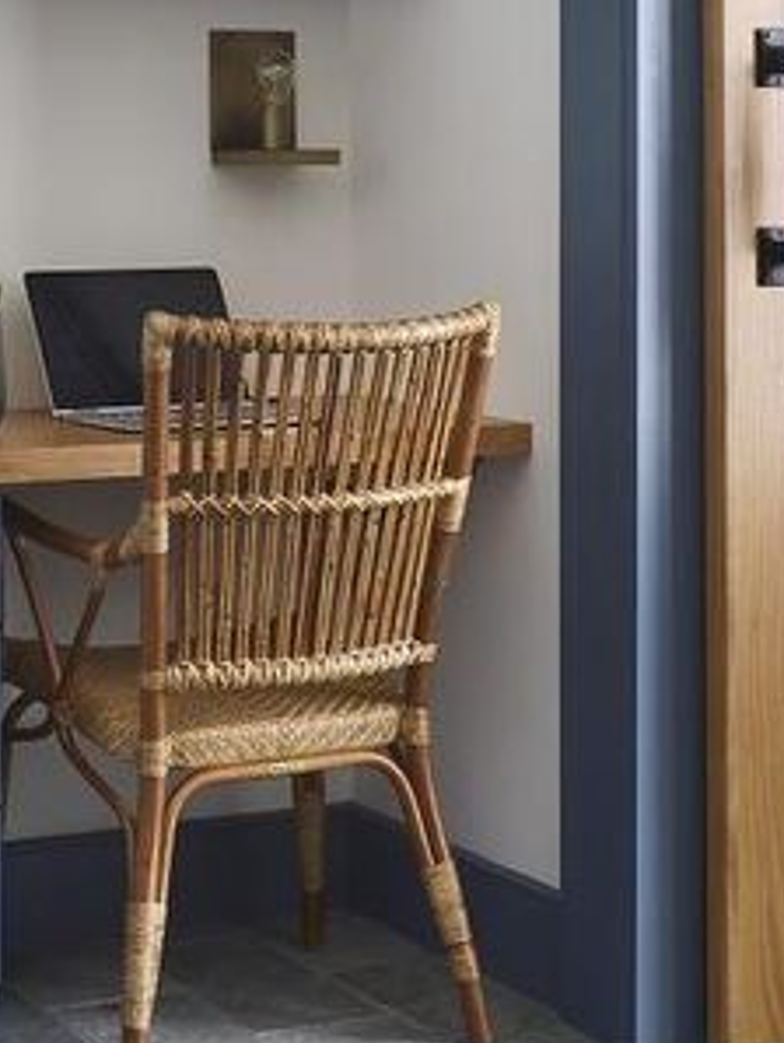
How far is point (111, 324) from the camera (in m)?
4.141
